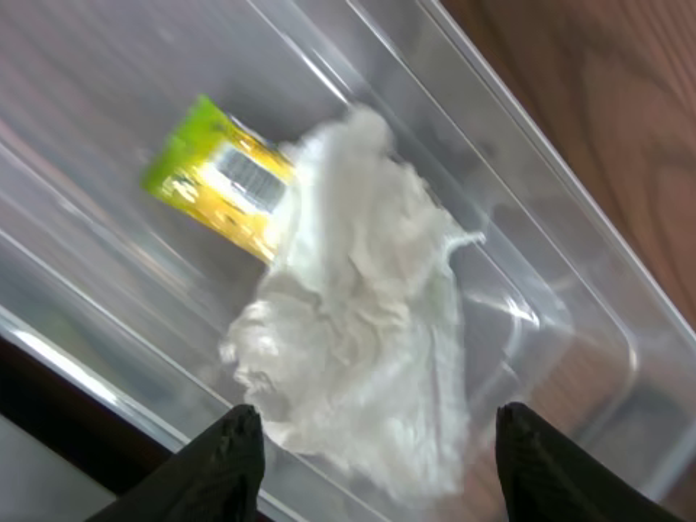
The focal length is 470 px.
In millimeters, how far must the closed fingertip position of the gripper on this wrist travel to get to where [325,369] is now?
82

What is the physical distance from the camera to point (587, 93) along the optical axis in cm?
26.1

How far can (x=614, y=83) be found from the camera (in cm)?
26.4

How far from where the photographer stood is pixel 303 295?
18.9 centimetres

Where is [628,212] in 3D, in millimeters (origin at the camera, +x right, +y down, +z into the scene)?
(171, -29, 276)

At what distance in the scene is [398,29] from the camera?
22.7 centimetres

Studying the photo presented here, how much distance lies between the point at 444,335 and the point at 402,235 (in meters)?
0.045

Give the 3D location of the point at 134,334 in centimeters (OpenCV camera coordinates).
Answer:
(-9.7, 3.3, 21.8)

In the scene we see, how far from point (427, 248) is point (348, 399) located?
6.7 cm

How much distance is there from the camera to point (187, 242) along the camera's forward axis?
0.218 m

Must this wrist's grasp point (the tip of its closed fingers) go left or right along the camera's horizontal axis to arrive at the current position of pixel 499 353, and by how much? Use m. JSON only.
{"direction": "right", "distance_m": 0.081}

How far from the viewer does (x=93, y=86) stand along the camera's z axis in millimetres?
203

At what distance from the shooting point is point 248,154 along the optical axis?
0.190 metres

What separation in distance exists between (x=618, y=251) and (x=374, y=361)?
18.8 cm

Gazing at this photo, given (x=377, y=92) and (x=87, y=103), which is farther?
(x=377, y=92)

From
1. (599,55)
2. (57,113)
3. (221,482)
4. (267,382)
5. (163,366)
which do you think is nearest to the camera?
(221,482)

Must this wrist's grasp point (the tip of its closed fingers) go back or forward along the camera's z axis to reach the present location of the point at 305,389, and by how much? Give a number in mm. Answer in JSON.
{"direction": "forward", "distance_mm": 75}

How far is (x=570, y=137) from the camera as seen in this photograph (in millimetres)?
262

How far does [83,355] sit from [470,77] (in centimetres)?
22.8

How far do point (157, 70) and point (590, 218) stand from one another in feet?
0.790

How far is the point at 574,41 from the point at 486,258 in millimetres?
133

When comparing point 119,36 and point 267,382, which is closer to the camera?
point 267,382

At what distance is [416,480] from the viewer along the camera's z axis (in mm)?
186

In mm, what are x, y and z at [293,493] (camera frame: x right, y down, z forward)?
(-28, 121, 244)

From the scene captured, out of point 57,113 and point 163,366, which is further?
point 163,366

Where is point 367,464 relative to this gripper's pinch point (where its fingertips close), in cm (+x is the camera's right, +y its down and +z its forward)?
(0.3, 4.4, 8.4)

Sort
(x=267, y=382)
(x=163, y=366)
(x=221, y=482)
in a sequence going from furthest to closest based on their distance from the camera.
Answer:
1. (x=163, y=366)
2. (x=267, y=382)
3. (x=221, y=482)
